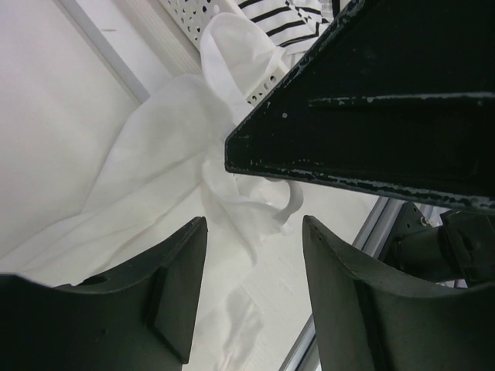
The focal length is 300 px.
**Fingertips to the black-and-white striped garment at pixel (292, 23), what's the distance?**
0.271 m.

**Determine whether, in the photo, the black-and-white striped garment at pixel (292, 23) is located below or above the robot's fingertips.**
Above.

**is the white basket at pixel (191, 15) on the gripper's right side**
No.

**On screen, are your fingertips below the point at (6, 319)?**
No.

